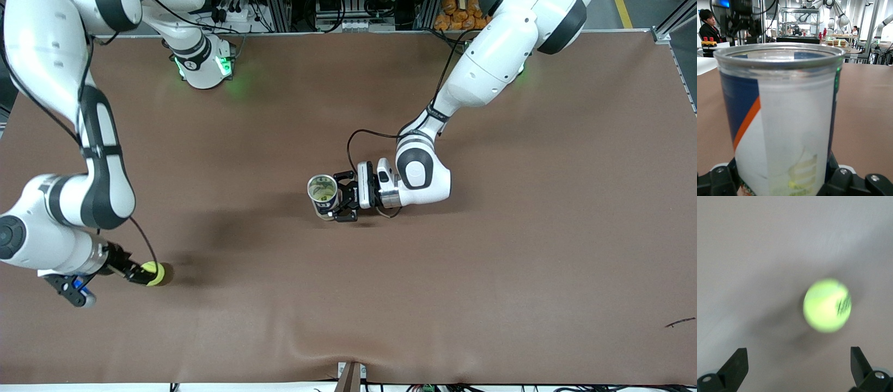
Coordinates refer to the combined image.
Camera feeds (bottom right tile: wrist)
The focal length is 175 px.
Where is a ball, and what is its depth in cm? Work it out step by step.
Pixel: (827, 305)
Edge pixels: (807, 292), (847, 319)
Apparent size = sqrt((847 - 807)**2 + (319 - 292)**2) = 48 px
Physical size ~ 6.9 cm
Distance = focal length * physical size / apparent size = 175 * 6.9 / 48 = 25.2 cm
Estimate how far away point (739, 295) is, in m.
0.292
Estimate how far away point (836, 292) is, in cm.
24.4
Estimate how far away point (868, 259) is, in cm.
27.6
